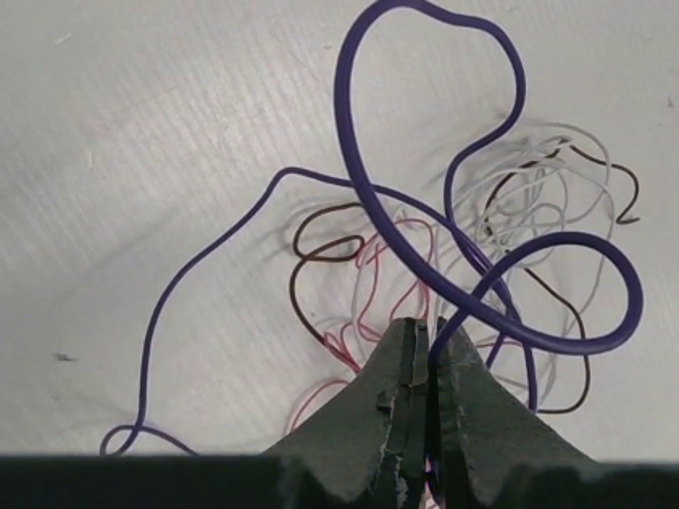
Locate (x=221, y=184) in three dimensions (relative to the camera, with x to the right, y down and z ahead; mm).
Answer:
(-41, -25, 262)

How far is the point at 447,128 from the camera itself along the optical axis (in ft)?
0.969

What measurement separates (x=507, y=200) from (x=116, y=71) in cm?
16.9

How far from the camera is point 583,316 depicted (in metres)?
0.342

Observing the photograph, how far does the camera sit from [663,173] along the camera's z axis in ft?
1.154

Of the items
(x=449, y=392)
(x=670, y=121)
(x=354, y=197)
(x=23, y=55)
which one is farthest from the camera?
(x=670, y=121)

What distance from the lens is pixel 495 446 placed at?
0.258ft

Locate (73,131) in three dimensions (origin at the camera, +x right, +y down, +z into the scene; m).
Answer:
(-0.085, -0.040, 0.241)

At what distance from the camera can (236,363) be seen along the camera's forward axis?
10.82 inches

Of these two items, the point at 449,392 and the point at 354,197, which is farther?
the point at 354,197

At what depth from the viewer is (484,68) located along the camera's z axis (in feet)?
0.978

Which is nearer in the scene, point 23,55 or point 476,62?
point 23,55

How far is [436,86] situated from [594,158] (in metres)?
0.096

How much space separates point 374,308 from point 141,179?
0.105 meters

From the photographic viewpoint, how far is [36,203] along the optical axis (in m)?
0.240

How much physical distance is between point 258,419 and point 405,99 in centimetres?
14.1

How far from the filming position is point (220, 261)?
26.6 centimetres

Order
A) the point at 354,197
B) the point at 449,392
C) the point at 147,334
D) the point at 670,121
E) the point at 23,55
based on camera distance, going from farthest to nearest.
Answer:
the point at 670,121 > the point at 354,197 > the point at 147,334 > the point at 23,55 > the point at 449,392

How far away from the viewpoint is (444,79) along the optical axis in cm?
29.1

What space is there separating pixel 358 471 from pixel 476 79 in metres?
0.253

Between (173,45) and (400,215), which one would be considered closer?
(173,45)

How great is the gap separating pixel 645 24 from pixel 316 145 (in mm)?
186

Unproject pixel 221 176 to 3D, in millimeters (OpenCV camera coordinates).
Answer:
(-41, -28, 262)
